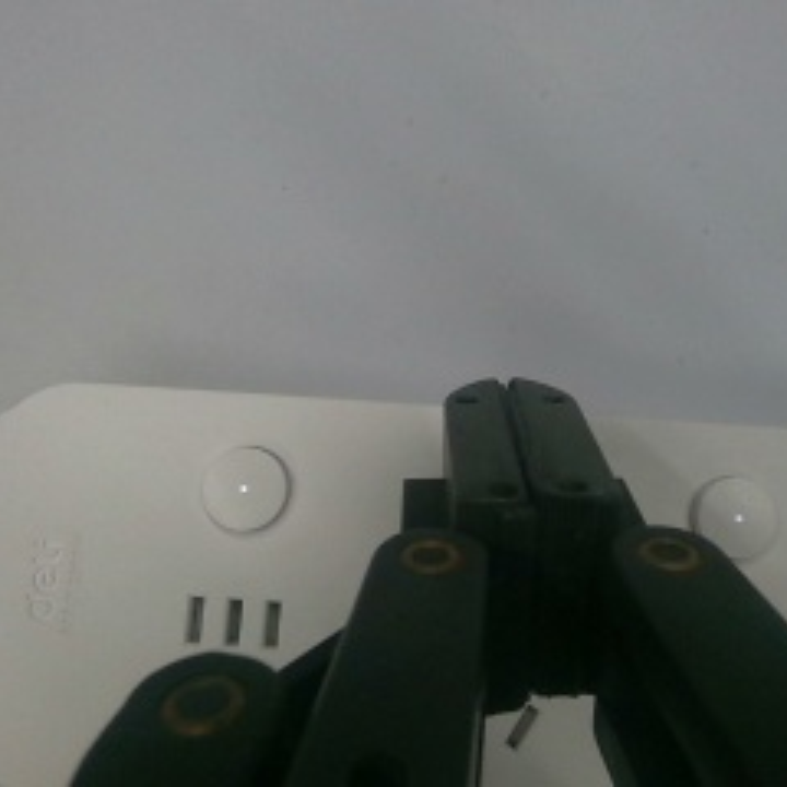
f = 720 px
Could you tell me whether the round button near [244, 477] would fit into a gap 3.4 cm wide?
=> Yep
